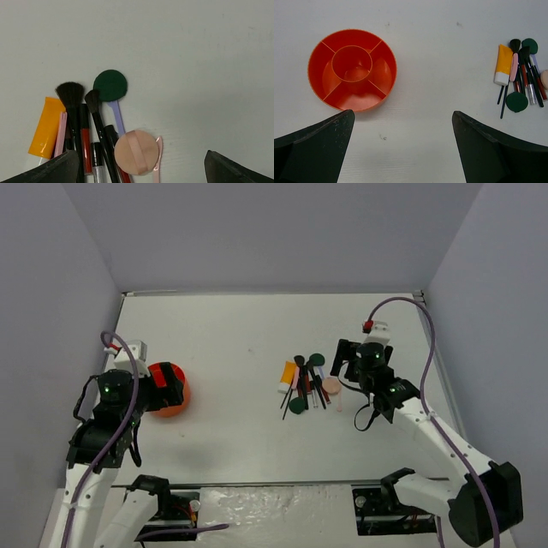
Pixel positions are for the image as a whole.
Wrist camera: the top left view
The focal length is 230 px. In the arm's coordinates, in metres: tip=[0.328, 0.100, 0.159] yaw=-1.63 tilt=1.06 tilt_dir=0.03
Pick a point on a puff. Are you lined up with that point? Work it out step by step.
Puff: pixel (137, 152)
Where the gripper would land if lowered straight down: (161, 162)
Error right in the image: about -0.030 m
Error up in the image: about 0.013 m
Image right, in the arm's axes = (cos(yaw), sin(yaw)) = (cos(-1.63), sin(-1.63)) = (-0.059, -0.998)
Image up, in the arm's axes = (-sin(yaw), cos(yaw)) = (0.998, -0.059)
Move = error right * image right + error up * image up = -0.030 * (-0.059, -0.998) + 0.013 * (0.998, -0.059) = (0.015, 0.029) m
Target = tip + move = (0.328, 0.100) + (0.015, 0.029) = (0.343, 0.129) m
Distance to move = sqrt(0.015^2 + 0.029^2) = 0.033 m
Lined up (within 0.02 m)? 0.033 >= 0.02, so no
